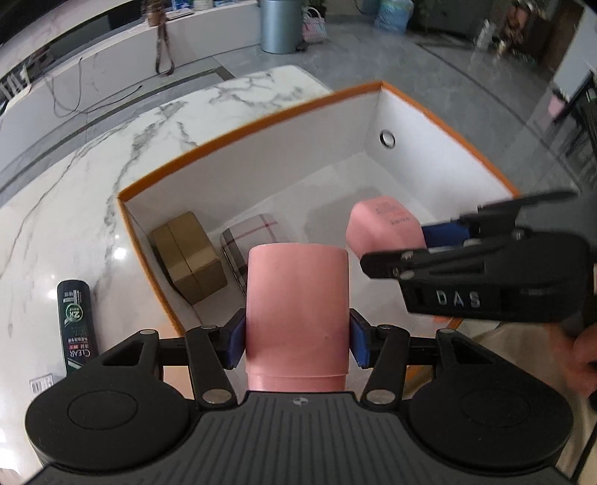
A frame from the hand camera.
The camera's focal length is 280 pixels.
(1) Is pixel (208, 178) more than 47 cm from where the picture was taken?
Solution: no
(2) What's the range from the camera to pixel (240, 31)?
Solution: about 127.6 cm
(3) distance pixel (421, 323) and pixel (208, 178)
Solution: about 25.0 cm
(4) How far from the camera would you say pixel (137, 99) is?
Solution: about 111.5 cm
